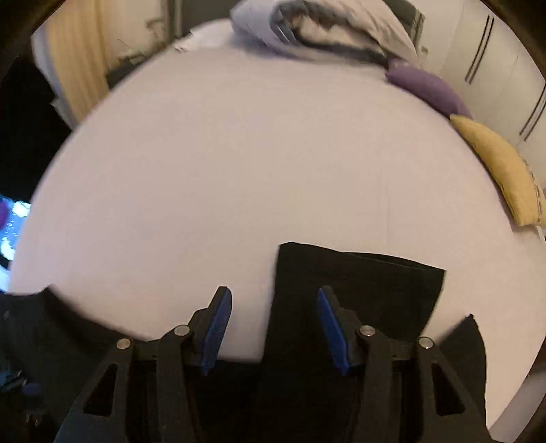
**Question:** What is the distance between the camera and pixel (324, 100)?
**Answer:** Depth: 14.3 inches.

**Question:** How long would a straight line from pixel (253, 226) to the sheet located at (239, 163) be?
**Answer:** My estimate is 3.8 inches.

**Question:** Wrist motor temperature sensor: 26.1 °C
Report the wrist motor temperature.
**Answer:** The wrist motor temperature is 26.1 °C.

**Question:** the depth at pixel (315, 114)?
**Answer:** Roughly 13.0 inches.

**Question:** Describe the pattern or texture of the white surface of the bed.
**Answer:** Plain and smooth

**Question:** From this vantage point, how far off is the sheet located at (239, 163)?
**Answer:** 10.1 inches, roughly.

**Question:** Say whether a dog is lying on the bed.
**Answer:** No, there isn't one.

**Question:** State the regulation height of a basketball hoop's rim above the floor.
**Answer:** A regulation basketball rim is 10 feet (about 3.05 metres) above the floor.

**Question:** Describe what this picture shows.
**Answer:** Dark gripper fingers with blue tips reach over black fabric on a bed with a white sheet, with bunched bedding and purple and yellow cushions toward the far side.

